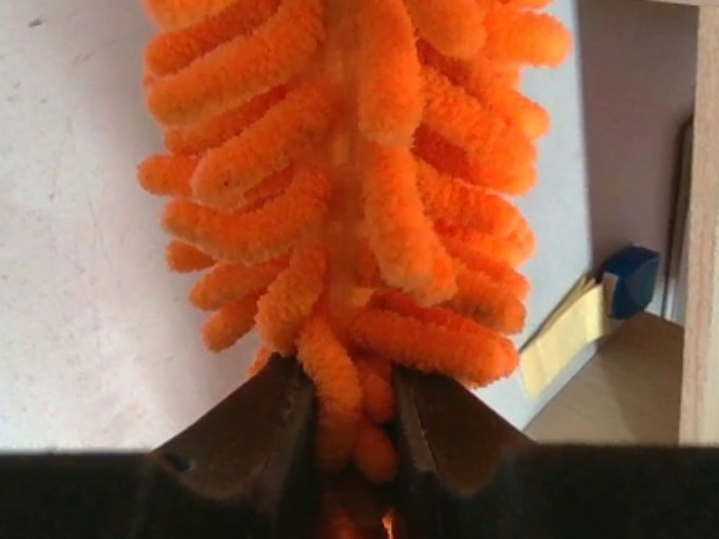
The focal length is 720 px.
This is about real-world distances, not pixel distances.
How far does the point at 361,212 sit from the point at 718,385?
279 millimetres

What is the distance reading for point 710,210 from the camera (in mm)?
264

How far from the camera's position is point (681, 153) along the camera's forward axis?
1.638 feet

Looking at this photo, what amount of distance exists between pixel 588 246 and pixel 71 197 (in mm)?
332

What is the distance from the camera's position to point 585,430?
0.475 m

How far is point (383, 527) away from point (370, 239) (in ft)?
0.147

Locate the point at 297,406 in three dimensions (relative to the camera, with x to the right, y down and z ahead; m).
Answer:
(-0.008, 0.018, 0.095)

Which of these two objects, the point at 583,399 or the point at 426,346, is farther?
the point at 583,399

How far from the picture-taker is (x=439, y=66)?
0.100 meters

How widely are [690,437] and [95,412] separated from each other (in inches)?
10.83

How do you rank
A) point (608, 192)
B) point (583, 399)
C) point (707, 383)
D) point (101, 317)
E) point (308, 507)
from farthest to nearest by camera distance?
point (583, 399)
point (608, 192)
point (707, 383)
point (101, 317)
point (308, 507)

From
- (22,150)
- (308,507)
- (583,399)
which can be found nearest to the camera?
(308,507)

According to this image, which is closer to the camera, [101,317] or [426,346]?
[426,346]

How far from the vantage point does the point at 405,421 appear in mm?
91

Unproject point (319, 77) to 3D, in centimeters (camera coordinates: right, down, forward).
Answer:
(-0.6, -2.7, 9.9)

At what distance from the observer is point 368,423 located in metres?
0.109

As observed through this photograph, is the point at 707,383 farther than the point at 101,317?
Yes

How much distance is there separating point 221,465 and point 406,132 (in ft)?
0.153

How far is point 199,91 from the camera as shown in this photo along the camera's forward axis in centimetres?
10.3

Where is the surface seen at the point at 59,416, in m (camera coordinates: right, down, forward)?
(-0.105, 0.051, 0.250)

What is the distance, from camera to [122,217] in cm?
23.9

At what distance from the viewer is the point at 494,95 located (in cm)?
10.4

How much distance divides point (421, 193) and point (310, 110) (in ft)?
0.066
